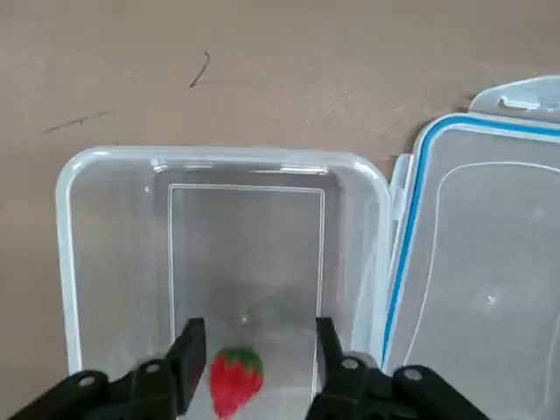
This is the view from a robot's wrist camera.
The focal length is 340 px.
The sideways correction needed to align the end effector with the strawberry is 1.7 cm left.
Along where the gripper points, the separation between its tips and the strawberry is 2.3 cm.
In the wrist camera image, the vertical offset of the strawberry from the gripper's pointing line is 4.1 cm down.
